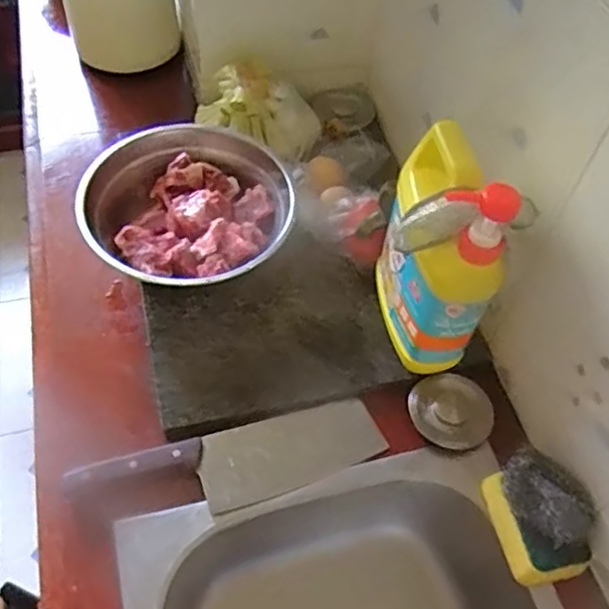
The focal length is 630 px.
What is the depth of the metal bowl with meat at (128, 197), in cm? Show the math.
Edges: (73, 204), (295, 204)
Actual size parallel to the image plane ≈ 24.7 cm
Size in pixels = 295 - 73 = 222 px
Depth = focal length * actual size / size in pixels = 630 * 24.7 / 222 = 70.1 cm
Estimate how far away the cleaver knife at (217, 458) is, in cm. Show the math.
Edges: (79, 508), (381, 432)
Actual size parallel to the image plane ≈ 29.1 cm
Size in pixels = sqrt((381 - 79)^2 + (508 - 432)^2) = 311 px
Depth = focal length * actual size / size in pixels = 630 * 29.1 / 311 = 58.9 cm
